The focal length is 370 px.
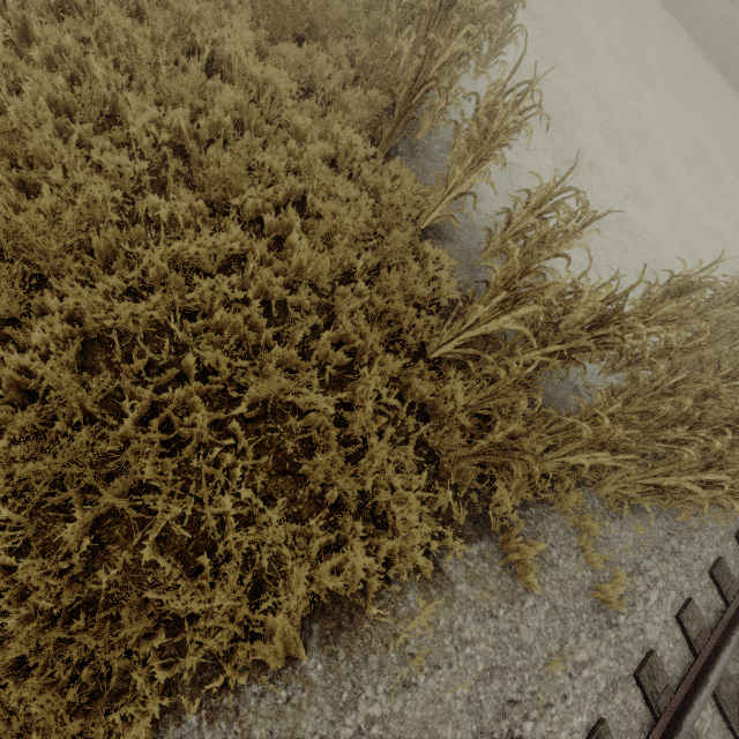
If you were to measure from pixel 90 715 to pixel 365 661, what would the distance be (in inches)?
74.1

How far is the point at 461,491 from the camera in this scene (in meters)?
4.38

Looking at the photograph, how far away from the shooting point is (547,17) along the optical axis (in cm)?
1316

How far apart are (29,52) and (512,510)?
716 centimetres

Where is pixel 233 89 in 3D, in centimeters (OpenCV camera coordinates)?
(-172, -356, 469)

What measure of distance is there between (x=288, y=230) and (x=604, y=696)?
598 cm

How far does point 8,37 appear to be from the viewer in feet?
12.1

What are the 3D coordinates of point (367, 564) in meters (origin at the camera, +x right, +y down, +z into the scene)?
(-0.02, 1.74, 3.30)

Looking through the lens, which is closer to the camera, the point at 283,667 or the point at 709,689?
the point at 283,667

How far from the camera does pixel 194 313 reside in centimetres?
388

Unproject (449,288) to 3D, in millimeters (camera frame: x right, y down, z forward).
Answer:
(1085, -1101, 4996)

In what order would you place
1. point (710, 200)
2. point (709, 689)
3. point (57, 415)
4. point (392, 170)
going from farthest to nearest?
1. point (710, 200)
2. point (392, 170)
3. point (709, 689)
4. point (57, 415)

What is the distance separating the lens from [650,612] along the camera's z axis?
4.17m

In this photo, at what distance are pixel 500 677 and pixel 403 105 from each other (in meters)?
6.88

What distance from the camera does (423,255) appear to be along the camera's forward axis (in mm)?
5359

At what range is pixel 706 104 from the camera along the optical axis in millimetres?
20797

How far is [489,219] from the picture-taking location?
6.91 metres

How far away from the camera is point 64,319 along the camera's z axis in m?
3.21

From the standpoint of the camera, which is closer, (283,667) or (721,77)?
(283,667)

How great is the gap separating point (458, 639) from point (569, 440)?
3030 millimetres

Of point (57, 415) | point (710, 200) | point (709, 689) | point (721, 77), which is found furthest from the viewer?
point (721, 77)

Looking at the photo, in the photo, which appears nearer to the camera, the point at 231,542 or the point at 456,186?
the point at 231,542

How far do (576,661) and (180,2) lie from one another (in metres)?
8.93
